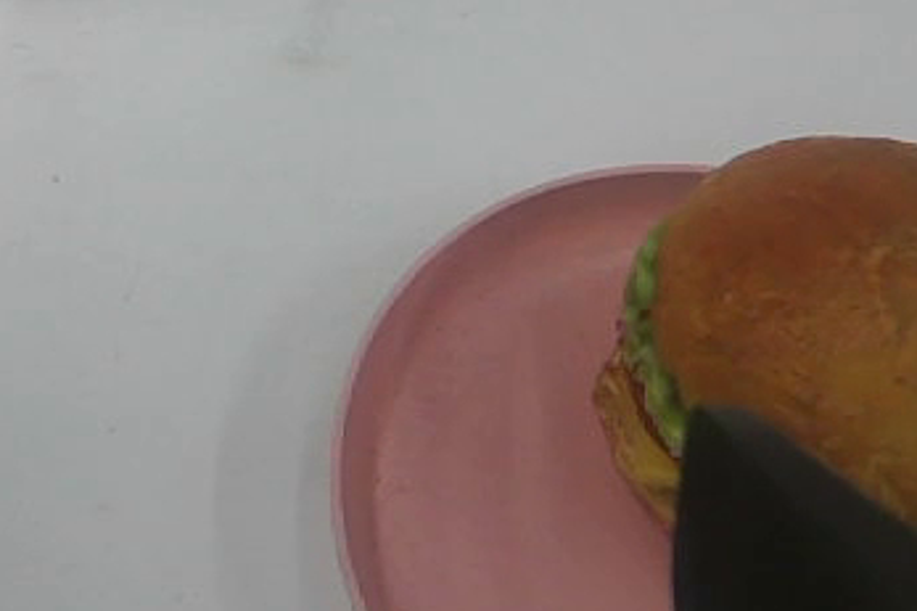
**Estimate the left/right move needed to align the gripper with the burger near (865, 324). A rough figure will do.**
Right: 12 cm

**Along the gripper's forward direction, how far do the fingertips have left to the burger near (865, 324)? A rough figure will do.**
15 cm

